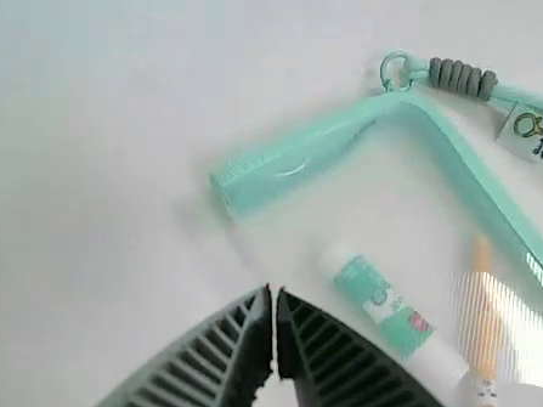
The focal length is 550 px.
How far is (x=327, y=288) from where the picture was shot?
0.900 ft

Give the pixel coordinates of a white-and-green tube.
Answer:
(382, 297)

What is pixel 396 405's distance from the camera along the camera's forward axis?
0.303 ft

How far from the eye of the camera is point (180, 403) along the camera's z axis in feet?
0.30

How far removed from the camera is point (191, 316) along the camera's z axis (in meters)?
0.27

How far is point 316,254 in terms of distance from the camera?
28.0 cm

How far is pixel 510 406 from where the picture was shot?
260 millimetres

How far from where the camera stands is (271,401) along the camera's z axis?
255 mm

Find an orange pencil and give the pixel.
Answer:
(484,328)
